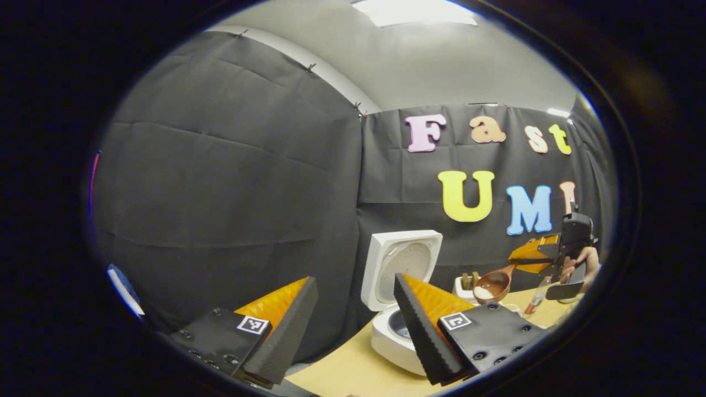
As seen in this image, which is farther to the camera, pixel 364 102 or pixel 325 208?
pixel 364 102

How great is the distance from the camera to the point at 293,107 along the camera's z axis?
0.764 m

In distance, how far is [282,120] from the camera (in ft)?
2.329

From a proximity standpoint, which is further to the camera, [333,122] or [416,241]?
[333,122]

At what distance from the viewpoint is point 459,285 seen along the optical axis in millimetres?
551

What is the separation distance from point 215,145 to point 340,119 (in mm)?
930

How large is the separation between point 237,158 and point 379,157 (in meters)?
0.966

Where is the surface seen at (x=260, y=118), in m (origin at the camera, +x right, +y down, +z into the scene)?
(-0.402, -0.405, 0.604)

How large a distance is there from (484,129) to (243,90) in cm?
141.9

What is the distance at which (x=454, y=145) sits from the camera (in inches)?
38.87

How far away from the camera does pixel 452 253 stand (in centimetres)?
85.9

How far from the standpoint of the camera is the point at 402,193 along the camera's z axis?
110.3 centimetres

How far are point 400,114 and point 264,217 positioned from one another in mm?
1308

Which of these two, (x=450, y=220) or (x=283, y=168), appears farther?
(x=450, y=220)

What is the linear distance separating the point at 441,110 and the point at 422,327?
1495 mm

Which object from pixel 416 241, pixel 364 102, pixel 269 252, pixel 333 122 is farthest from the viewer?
pixel 364 102

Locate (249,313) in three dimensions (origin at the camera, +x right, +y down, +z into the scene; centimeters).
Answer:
(-6.4, 7.8, 7.3)

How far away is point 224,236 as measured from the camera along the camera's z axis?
48.9cm

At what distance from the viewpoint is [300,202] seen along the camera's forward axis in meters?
0.831

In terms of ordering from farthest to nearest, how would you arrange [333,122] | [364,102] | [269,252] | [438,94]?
[364,102] → [438,94] → [333,122] → [269,252]

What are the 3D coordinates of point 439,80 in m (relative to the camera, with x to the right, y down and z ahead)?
(1.309, -2.110, 1.833)

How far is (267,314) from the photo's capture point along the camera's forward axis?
77mm

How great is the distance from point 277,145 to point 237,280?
26.26 inches
